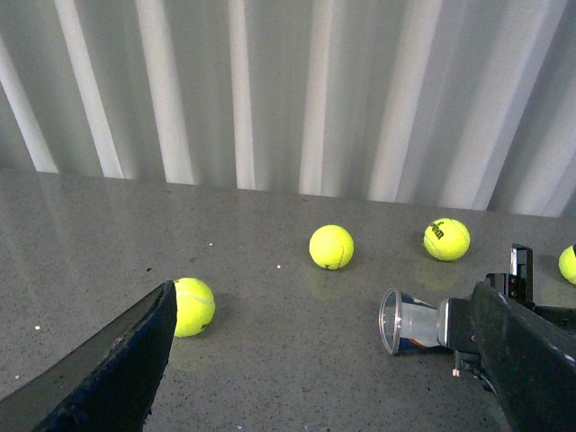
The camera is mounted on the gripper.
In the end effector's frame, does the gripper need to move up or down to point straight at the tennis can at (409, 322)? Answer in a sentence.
For pointing at the tennis can at (409, 322), the required vertical shift in the gripper frame is down.
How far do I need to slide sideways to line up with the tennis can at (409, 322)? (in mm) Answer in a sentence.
For the fingers to line up with the tennis can at (409, 322), the hand should shift 123 millimetres to the right.
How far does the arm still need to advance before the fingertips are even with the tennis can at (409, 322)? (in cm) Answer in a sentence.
Along the tool axis, the tennis can at (409, 322) sits beyond the tool tip by 20.2 centimetres.
